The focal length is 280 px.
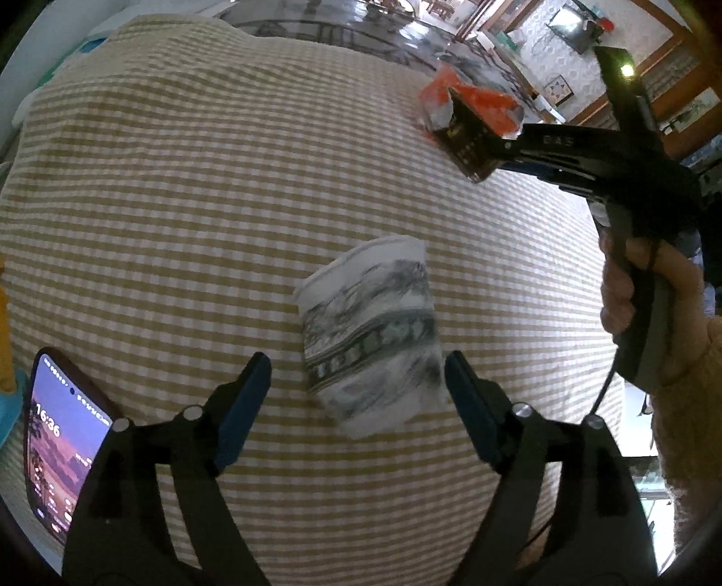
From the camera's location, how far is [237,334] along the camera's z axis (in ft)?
0.44

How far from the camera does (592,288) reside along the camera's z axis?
10.95 inches

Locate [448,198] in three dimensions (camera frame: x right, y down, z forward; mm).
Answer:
(73, -69, 213)

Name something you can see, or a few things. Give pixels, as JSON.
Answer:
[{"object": "paper cup", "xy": [370, 329]}]

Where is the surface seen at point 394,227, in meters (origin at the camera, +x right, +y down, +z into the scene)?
(0.024, -0.037, 0.185)

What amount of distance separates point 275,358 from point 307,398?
0.03 meters

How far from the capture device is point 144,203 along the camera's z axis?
13.0 cm

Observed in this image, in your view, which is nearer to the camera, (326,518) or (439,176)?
(326,518)

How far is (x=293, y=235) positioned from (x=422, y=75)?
0.951 ft

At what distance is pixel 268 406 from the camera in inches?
5.01

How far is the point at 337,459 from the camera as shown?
13.0 centimetres

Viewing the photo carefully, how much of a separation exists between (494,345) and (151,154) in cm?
28.7

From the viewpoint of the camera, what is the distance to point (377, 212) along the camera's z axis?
184 millimetres

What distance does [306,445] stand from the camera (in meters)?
0.13

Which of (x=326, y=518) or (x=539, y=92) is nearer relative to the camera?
(x=326, y=518)

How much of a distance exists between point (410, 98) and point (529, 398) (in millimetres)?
314

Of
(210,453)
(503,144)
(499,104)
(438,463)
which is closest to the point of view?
(210,453)

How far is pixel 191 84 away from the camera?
149 millimetres
